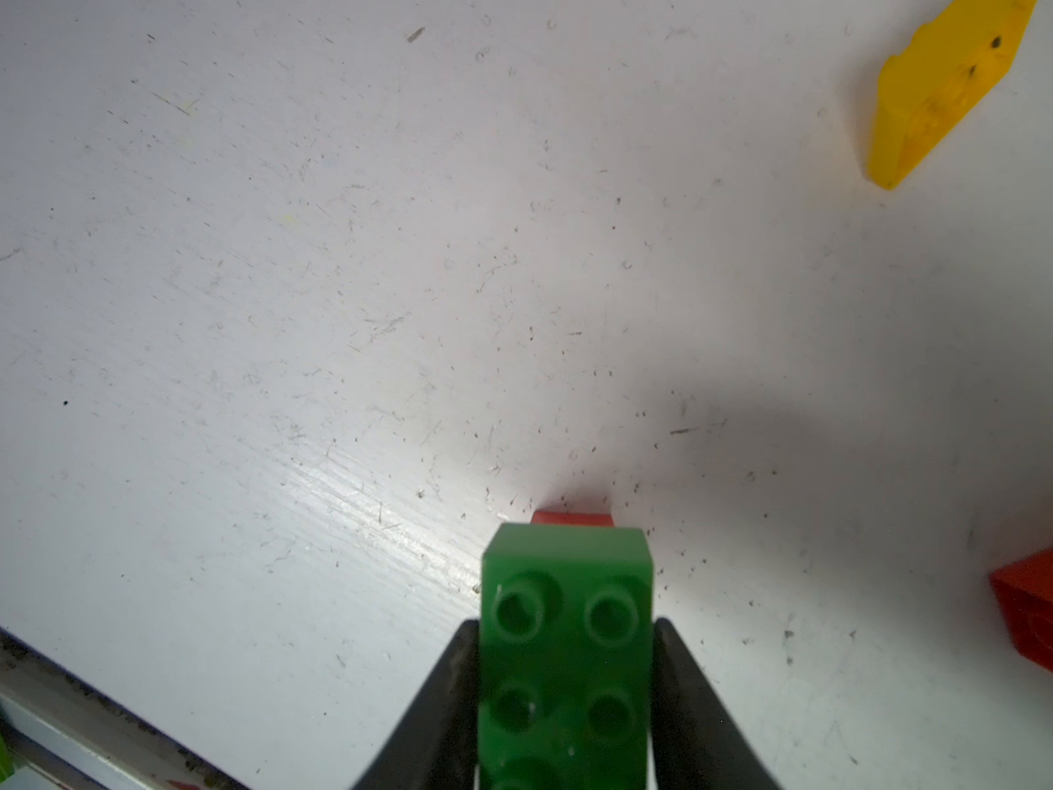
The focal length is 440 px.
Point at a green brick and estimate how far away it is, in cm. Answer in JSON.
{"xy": [566, 580], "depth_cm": 8.0}
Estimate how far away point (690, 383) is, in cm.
18.0
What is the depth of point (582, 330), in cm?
18.1
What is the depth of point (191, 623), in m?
0.182
